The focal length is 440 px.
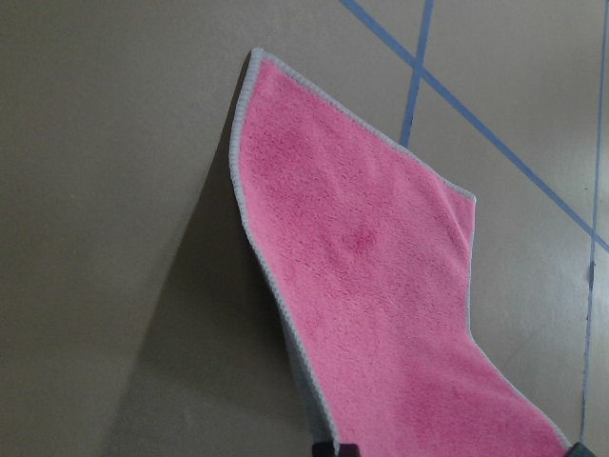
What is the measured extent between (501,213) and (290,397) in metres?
0.29

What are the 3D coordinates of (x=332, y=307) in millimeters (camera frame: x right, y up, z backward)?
(17, -47, -271)

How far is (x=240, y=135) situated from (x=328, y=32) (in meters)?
0.11

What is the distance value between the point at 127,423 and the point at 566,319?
0.49 m

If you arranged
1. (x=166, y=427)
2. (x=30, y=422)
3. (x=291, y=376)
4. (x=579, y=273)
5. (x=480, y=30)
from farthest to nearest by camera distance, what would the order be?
(x=579, y=273) → (x=480, y=30) → (x=291, y=376) → (x=166, y=427) → (x=30, y=422)

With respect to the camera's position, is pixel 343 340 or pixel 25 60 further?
pixel 343 340

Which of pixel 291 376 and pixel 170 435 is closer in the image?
pixel 170 435

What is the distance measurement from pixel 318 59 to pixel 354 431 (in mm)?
232

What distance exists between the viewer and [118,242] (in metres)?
0.20

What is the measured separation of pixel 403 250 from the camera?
0.32m

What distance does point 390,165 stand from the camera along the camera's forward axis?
0.32m

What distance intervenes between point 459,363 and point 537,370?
0.18 m

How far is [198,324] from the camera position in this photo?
0.739 feet

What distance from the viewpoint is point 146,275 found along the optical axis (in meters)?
0.21

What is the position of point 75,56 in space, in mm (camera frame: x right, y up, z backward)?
(-102, 78, -197)

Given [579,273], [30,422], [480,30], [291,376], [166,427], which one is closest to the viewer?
[30,422]

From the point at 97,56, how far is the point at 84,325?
121mm

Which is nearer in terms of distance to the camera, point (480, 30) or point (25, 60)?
point (25, 60)

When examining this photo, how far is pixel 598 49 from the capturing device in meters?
0.64

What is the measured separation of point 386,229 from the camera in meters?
0.31

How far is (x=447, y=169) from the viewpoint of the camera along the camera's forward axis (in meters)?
0.37

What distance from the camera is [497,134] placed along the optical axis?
431 millimetres

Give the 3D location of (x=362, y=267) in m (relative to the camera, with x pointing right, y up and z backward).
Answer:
(0.038, -0.024, -0.293)
